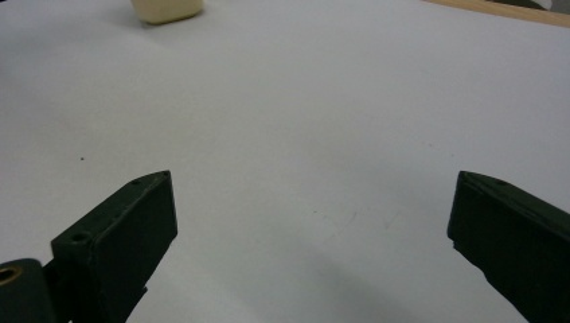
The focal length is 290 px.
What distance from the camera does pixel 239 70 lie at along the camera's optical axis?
10.87 inches

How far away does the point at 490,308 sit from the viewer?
131 mm

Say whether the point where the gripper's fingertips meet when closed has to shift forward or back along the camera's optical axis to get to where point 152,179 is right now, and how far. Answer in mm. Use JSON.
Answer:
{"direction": "back", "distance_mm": 28}

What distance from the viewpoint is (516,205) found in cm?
6.9

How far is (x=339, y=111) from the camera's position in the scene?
22.9 centimetres

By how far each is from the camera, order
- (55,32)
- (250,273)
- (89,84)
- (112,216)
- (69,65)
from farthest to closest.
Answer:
(55,32) > (69,65) > (89,84) > (250,273) > (112,216)

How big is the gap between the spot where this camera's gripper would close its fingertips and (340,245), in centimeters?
6.2

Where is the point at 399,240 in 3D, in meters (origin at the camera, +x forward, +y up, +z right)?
(0.156, -0.042, 0.062)

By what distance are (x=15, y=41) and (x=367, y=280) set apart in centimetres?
46.3

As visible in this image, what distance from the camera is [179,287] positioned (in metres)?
0.15

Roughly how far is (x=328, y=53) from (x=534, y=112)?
17.4 cm

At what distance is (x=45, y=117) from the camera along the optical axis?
0.806 ft

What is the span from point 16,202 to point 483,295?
27.3cm

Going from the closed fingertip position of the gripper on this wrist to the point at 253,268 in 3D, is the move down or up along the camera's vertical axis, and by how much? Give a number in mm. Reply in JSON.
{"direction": "down", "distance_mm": 49}

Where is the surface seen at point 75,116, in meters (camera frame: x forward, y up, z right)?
(0.245, 0.038, -0.176)

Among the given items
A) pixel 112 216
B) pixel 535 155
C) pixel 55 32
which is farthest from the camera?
pixel 55 32

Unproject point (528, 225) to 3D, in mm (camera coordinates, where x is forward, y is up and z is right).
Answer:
(66, -15, 56)

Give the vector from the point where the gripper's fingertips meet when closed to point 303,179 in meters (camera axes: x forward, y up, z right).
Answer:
(0.074, -0.005, 0.003)

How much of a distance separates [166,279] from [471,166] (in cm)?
19.2

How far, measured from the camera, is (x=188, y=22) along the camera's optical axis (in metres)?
0.36

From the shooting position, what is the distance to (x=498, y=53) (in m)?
0.27

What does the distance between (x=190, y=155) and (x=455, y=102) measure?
20.6cm

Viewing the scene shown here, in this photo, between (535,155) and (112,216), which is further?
(535,155)

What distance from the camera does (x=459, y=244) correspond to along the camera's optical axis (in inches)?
3.46

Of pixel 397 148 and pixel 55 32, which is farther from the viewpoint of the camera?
pixel 55 32

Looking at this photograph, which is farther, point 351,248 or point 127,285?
point 351,248

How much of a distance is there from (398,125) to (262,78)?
12.5cm
